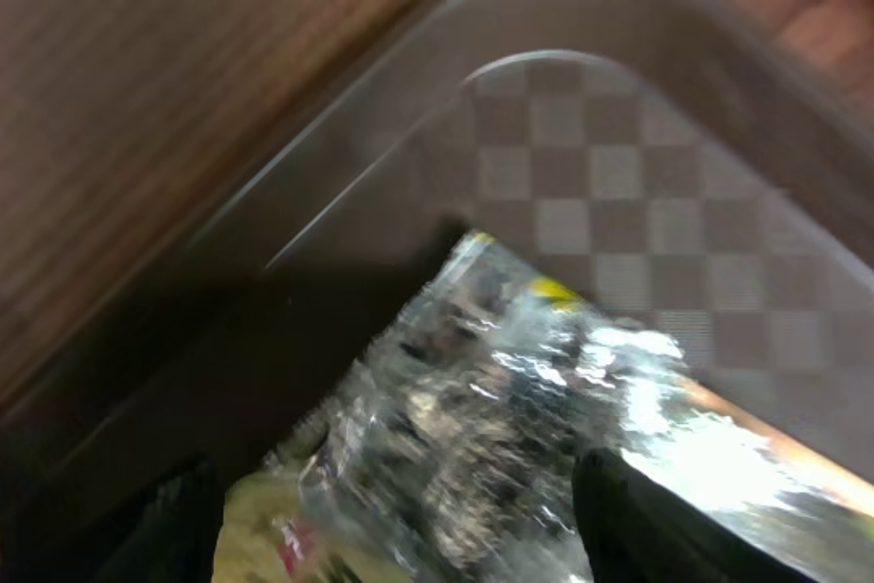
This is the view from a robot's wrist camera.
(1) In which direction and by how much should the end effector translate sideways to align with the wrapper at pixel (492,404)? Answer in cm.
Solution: right by 2.0
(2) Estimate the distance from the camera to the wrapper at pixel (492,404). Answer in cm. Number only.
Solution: 10.5
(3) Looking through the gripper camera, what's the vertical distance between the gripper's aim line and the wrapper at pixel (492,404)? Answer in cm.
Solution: up by 0.6
